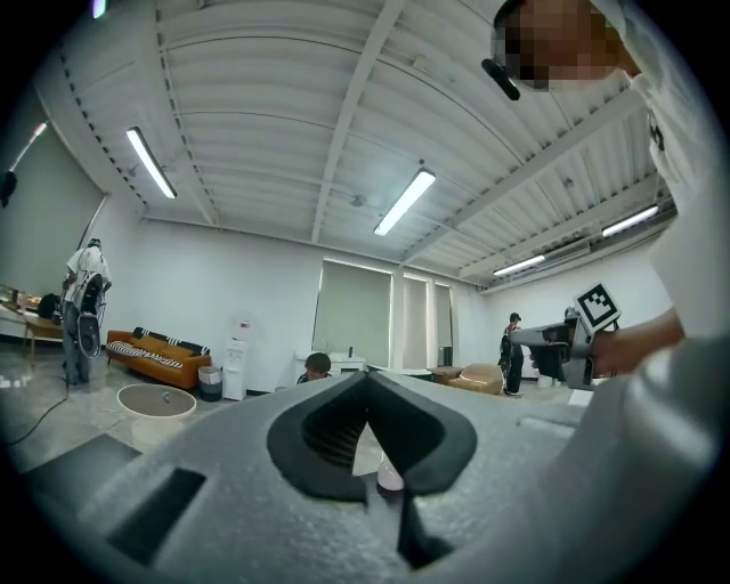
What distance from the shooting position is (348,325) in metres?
3.19

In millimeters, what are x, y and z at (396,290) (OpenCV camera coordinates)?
(668, 82, 3677)

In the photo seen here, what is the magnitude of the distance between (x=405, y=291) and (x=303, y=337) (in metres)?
2.37

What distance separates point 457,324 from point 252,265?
4770 millimetres

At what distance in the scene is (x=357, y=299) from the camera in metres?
3.39

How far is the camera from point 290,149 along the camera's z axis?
1.49m

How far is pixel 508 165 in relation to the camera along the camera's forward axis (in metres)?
1.37

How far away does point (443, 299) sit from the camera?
13.969ft

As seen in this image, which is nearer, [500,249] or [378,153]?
[378,153]

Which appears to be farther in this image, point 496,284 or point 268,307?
point 496,284

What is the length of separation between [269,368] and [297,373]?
63.5 centimetres

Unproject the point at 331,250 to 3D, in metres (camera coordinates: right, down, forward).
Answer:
(-0.689, -0.732, 3.396)

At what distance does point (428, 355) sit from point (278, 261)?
373.3 cm

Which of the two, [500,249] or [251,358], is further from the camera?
[500,249]

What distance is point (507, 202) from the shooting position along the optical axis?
1.88 m

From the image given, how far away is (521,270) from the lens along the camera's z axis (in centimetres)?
356.8

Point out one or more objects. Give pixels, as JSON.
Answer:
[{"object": "bottle", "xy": [390, 473]}]

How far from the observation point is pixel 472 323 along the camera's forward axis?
14.061 feet
